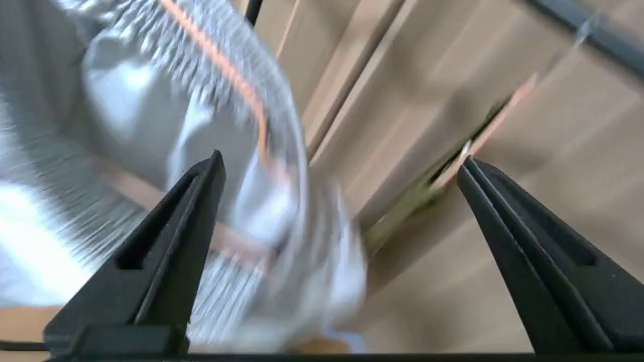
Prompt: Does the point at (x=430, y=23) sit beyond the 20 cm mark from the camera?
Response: yes

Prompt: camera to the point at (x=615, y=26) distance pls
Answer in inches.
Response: 14.3 in

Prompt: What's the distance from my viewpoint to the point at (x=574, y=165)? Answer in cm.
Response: 46.1 cm

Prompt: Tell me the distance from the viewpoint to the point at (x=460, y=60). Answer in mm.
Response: 483 mm

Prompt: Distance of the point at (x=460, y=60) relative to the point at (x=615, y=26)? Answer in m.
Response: 0.172 m

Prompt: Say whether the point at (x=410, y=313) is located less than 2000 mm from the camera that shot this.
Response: yes

